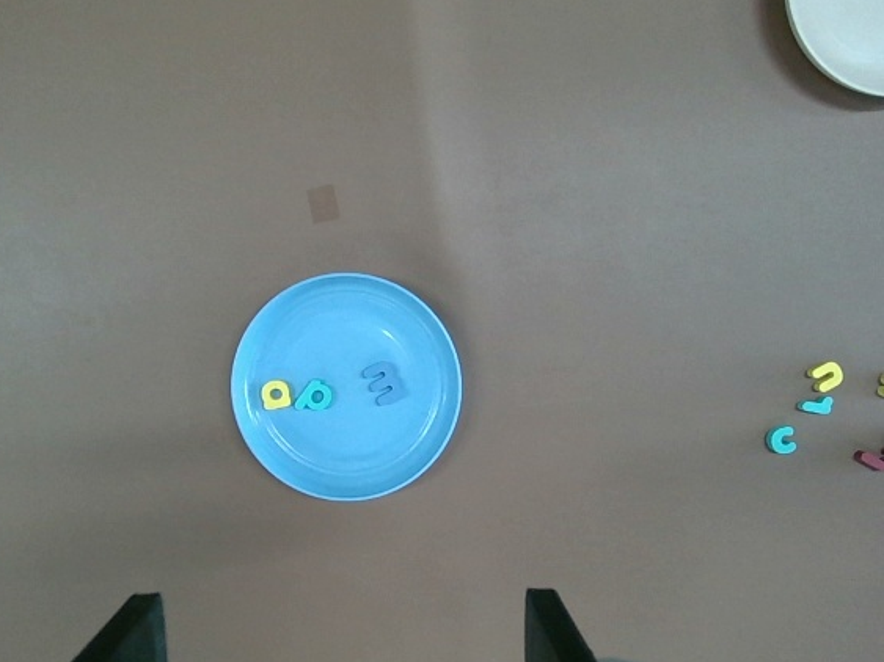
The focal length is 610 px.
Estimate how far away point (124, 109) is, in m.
0.520
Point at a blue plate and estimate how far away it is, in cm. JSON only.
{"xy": [358, 419], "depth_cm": 54.6}
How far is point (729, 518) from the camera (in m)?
0.560
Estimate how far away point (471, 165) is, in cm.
52.5
